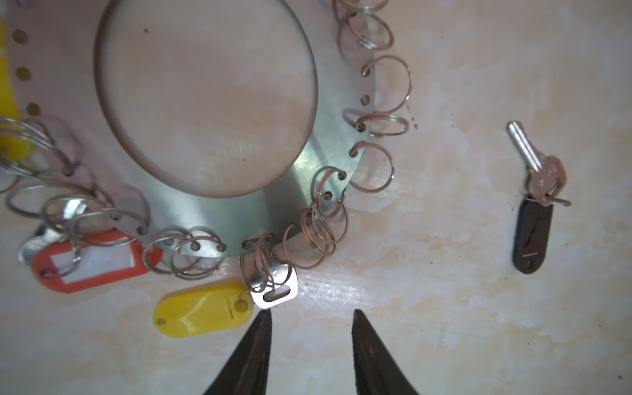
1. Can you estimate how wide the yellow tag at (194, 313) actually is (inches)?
It measures about 0.9 inches.
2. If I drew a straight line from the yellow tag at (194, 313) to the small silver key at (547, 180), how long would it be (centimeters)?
Approximately 20.7 centimeters.
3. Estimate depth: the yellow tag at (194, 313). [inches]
Depth: 4.4 inches.
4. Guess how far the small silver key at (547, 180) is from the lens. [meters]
The camera is 0.128 meters from the small silver key at (547, 180).
